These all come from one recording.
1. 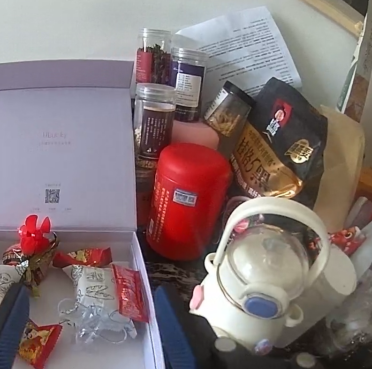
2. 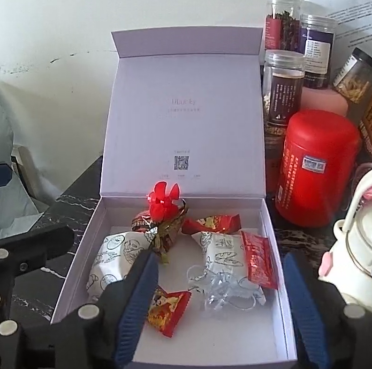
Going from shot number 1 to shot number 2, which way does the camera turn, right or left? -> Left.
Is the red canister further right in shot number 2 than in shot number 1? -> Yes.
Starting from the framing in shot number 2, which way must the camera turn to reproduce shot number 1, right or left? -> Right.
